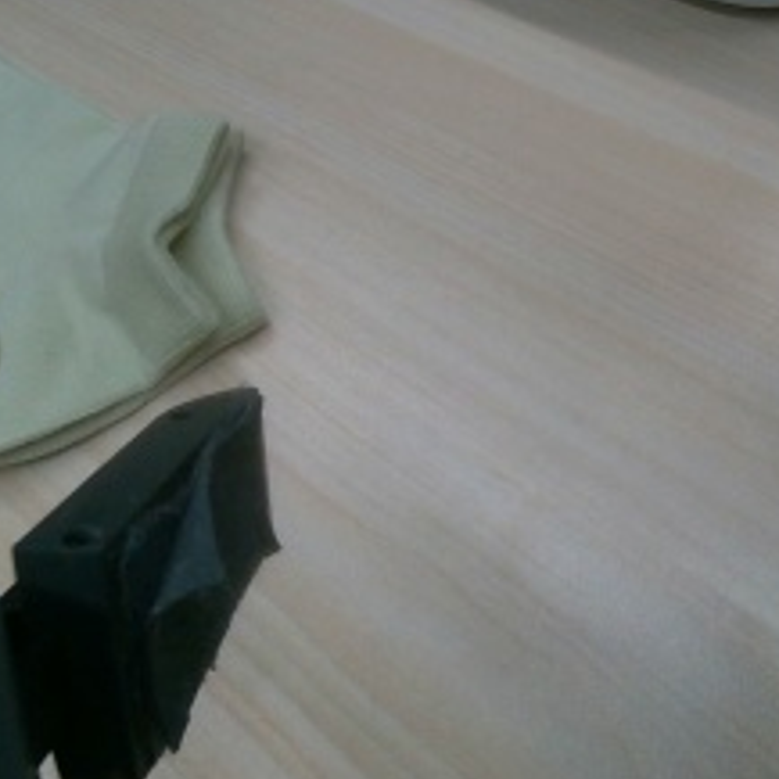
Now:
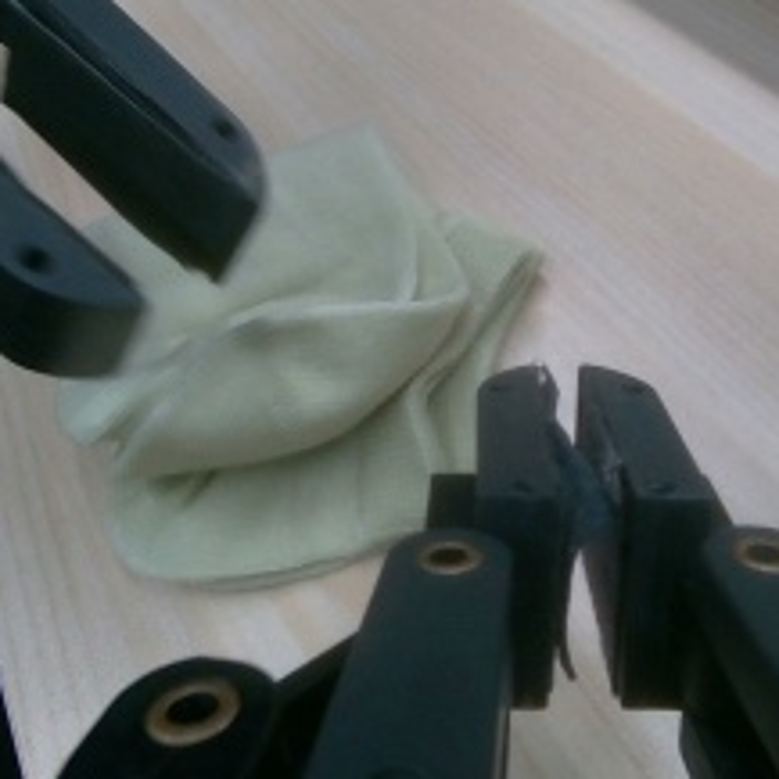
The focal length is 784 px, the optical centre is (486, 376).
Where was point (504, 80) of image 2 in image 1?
[198, 7]
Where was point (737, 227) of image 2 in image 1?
[408, 82]
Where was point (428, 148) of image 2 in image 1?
[139, 71]
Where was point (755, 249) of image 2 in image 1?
[424, 94]
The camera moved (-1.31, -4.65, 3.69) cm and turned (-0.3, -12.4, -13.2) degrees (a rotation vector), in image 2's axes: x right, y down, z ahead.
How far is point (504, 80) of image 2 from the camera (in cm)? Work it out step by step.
In image 1: (198, 7)
Lens distortion: small
Without the rotation = (198, 7) rotated by (0.3, 12.4, 13.2) degrees = (464, -17)
Disparity in y = -17 - 80 = -97 px
Pixels from centre = -17 - 376 = -393 px
Depth = (focal length * move down - pixels from centre * move ahead) / disparity = (784 * (-4.65) - (-393) * 3.69) / (-97) = (-3645.6 - (-1450.17)) / (-97) = -2195.43 / (-97) = 22.6 cm
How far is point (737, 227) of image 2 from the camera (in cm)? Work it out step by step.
In image 1: (408, 82)
Lens distortion: small
Without the rotation = (408, 82) rotated by (0.3, 12.4, 13.2) degrees = (648, 83)
Disparity in y = 83 - 227 = -144 px
Pixels from centre = 83 - 376 = -293 px
Depth = (focal length * move down - pixels from centre * move ahead) / disparity = (784 * (-4.65) - (-293) * 3.69) / (-144) = (-3645.6 - (-1081.17)) / (-144) = -2564.43 / (-144) = 17.8 cm
